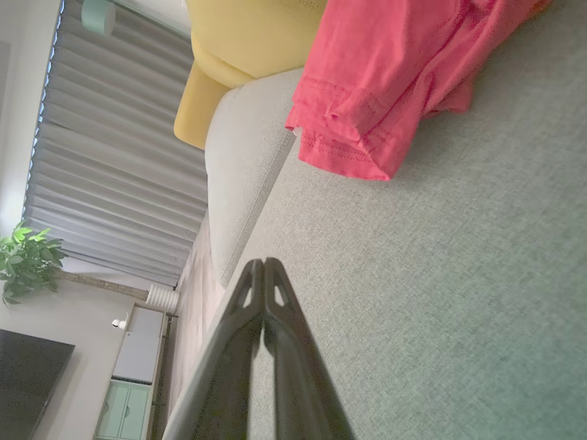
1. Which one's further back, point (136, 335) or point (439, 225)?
point (136, 335)
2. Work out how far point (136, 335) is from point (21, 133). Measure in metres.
2.64
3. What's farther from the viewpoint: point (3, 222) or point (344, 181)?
point (3, 222)
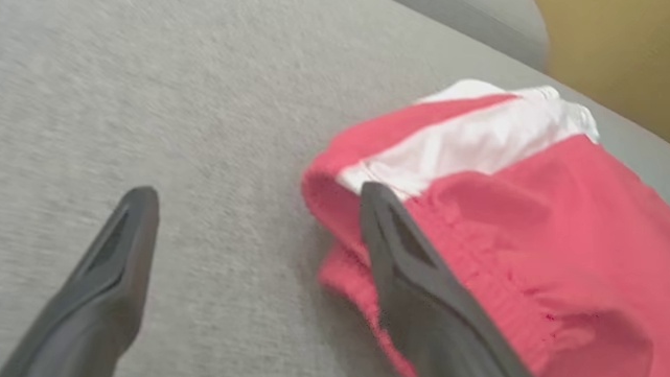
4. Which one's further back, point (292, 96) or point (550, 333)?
point (292, 96)
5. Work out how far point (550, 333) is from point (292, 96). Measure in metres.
0.14
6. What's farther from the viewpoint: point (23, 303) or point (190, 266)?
point (190, 266)
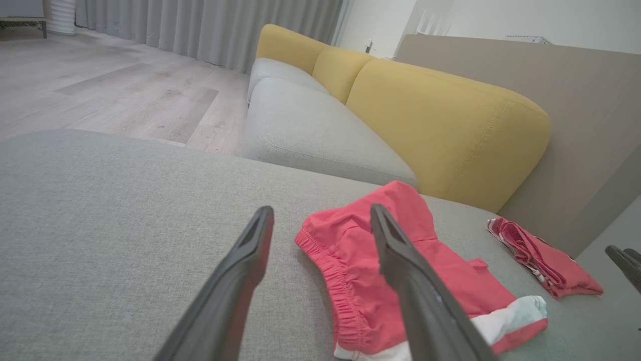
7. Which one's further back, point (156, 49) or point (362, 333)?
point (156, 49)
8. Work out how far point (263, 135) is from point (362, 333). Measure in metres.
0.60
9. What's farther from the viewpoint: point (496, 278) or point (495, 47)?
point (495, 47)
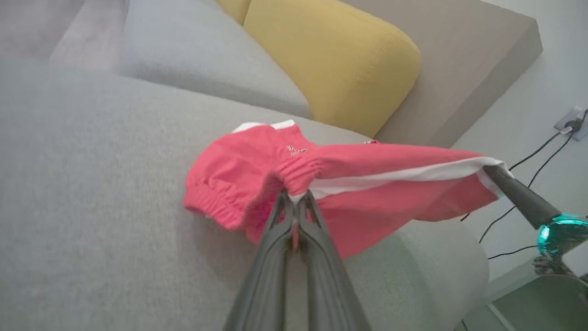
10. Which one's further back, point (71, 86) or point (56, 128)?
point (71, 86)
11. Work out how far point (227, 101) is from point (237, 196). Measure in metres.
0.30
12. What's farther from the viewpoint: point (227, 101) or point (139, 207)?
point (227, 101)
